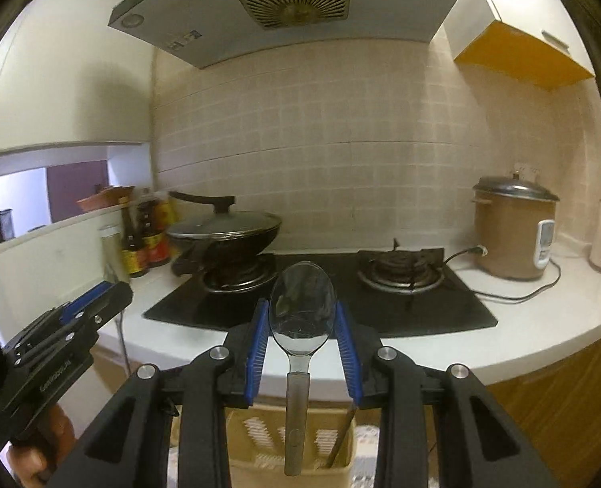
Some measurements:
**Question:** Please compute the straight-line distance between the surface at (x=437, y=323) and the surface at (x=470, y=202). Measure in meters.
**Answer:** Approx. 0.592 meters.

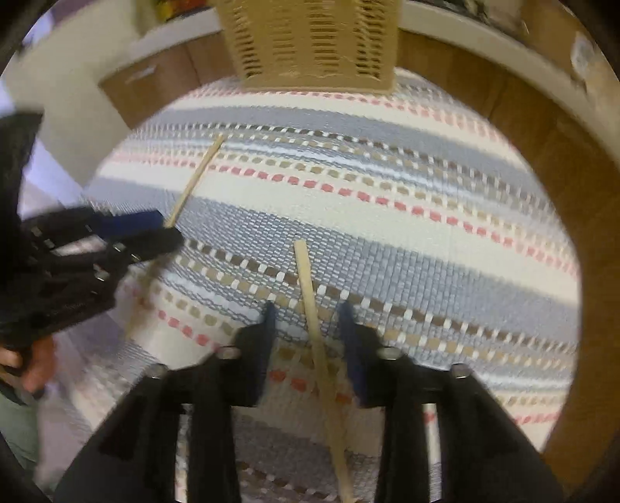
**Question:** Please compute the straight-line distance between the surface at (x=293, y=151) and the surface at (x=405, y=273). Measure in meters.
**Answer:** Approx. 0.127 meters.

